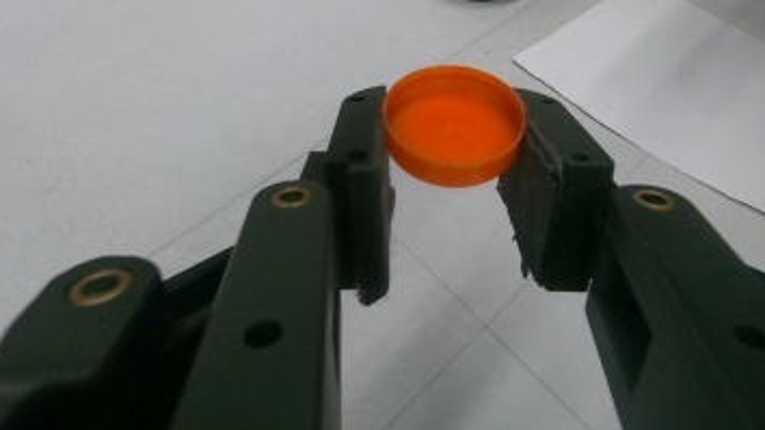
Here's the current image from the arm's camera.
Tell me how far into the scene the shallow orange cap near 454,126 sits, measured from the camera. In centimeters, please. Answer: ~8cm
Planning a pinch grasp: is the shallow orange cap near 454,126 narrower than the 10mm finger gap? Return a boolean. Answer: false
